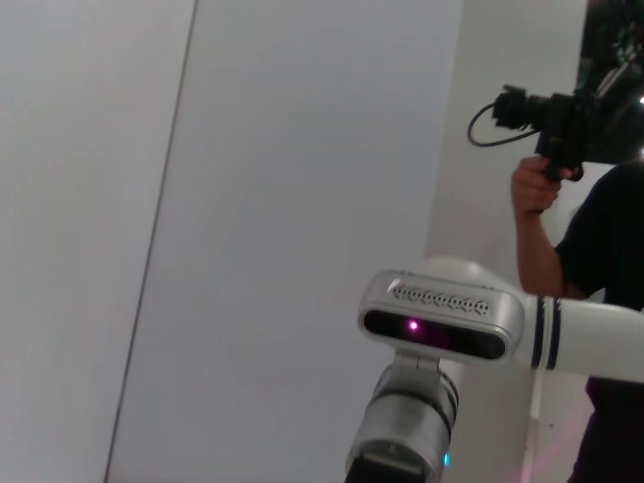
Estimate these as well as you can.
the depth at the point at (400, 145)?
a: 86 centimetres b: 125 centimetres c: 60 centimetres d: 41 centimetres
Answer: a: 86 centimetres
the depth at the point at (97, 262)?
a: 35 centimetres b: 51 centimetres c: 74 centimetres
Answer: c: 74 centimetres
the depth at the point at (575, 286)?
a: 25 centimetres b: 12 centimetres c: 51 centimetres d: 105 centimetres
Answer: d: 105 centimetres
